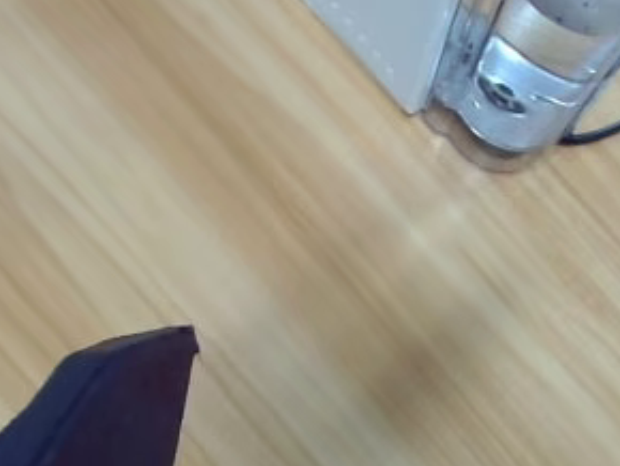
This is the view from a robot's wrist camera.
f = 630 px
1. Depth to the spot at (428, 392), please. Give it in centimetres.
32.3 cm.
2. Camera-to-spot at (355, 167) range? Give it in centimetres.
37.5 cm.
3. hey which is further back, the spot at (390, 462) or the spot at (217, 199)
The spot at (217, 199).
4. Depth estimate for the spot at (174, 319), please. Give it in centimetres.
33.4 cm.
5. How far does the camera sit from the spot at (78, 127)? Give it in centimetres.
37.5 cm.
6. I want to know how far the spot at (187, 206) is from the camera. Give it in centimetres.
36.0 cm.
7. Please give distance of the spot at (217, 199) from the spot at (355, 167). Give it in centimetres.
7.8 cm.
